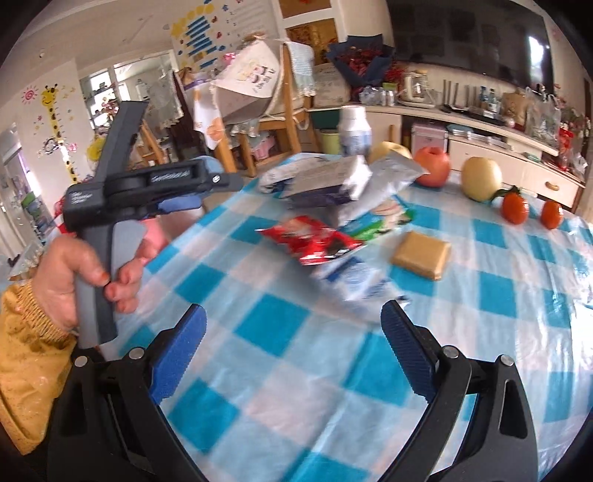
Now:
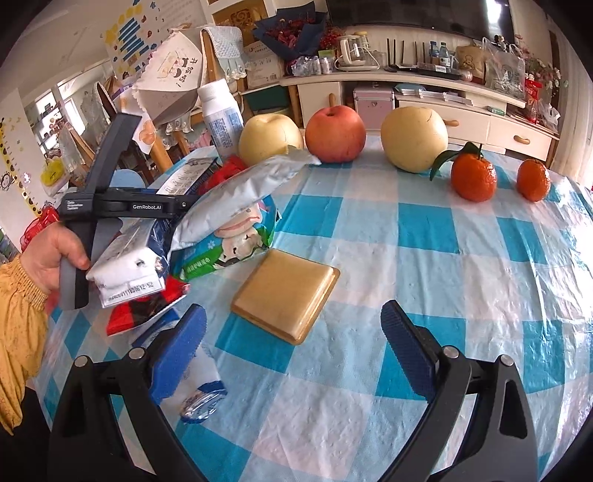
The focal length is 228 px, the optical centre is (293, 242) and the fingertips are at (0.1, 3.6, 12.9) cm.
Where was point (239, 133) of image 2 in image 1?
[366, 150]
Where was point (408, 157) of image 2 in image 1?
[478, 191]
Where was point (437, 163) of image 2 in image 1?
[493, 196]
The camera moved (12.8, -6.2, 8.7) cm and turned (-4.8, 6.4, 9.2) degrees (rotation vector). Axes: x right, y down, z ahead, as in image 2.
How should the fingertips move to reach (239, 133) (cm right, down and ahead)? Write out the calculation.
In image 1: (366, 150)
Lens distortion: too large to triangulate
Depth by eye: about 26.7 cm
Right of the camera: about -7.0 cm
Down from the camera: about -14.1 cm
Offset = (right, down, depth) - fingertips = (-7.0, -14.1, 26.7) - (0.1, 3.6, 12.9) = (-7.1, -17.7, 13.8) cm
Between the fingers? no
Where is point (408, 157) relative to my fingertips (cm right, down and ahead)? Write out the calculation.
In image 1: (478, 191)
Lens distortion: too large to triangulate
Depth by eye: about 21.4 cm
Right of the camera: about 12.6 cm
Down from the camera: about -9.2 cm
Offset = (right, down, depth) - fingertips = (12.6, -9.2, 21.4) - (0.1, 3.6, 12.9) = (12.5, -12.8, 8.5) cm
Between the fingers? no
